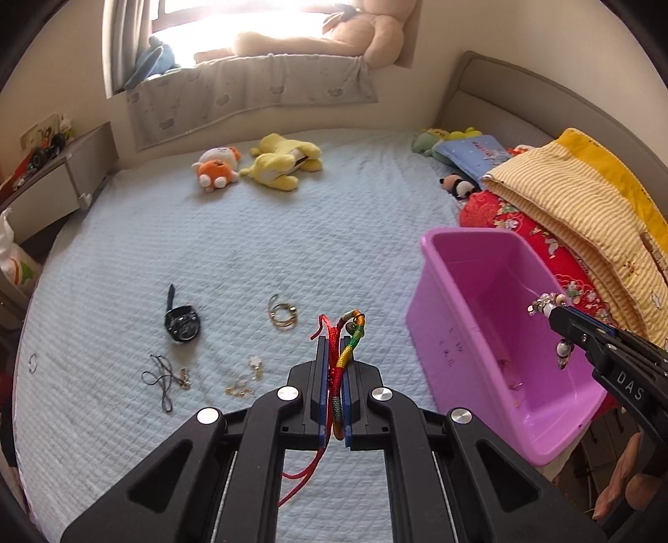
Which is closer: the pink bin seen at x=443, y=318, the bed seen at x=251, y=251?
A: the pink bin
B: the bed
A
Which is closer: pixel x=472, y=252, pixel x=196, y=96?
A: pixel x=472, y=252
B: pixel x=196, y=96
A
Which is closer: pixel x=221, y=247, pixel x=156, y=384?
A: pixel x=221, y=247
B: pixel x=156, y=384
B
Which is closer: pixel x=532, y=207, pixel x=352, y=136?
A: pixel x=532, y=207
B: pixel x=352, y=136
A
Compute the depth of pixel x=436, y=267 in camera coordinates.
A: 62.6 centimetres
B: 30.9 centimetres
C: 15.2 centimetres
B
